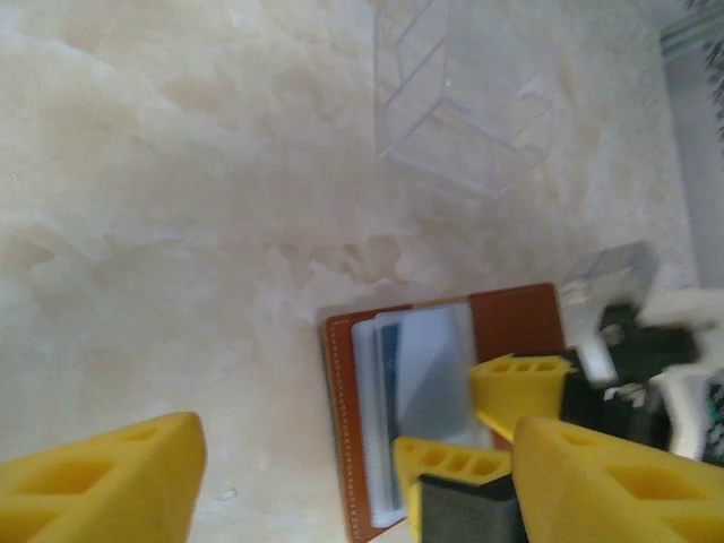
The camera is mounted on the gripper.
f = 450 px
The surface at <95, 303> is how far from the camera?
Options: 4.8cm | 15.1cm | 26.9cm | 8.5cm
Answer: 15.1cm
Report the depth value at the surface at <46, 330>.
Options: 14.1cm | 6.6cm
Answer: 14.1cm
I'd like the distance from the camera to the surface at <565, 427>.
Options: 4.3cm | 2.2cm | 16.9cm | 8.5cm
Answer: 8.5cm
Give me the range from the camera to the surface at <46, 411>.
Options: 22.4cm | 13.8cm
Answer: 13.8cm
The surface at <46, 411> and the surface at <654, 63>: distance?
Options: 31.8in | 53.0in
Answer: 31.8in
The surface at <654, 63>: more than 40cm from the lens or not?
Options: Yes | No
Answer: Yes
